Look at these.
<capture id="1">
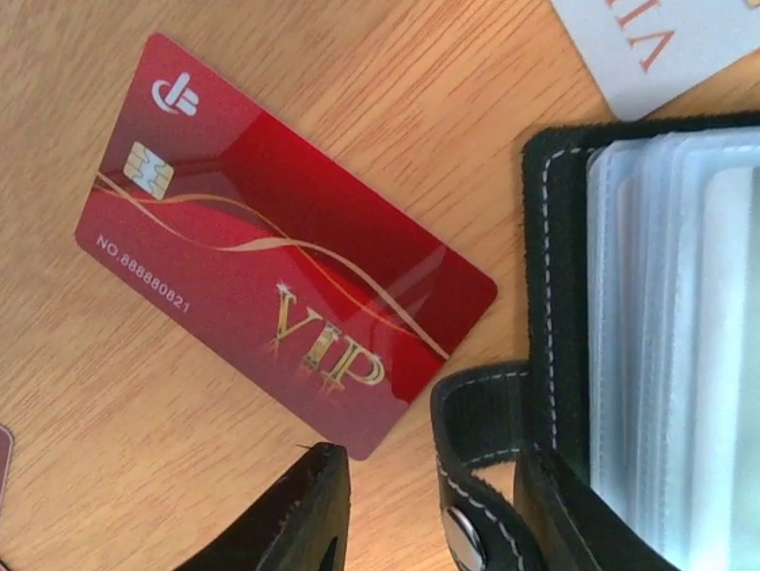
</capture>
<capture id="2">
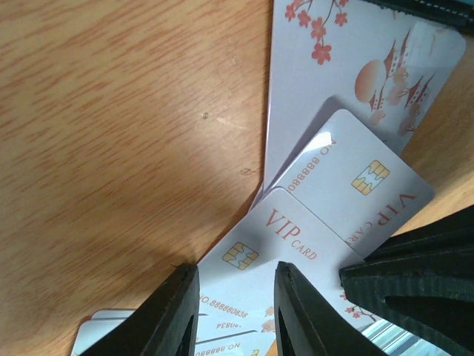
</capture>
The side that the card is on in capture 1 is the left.
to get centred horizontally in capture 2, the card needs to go left.
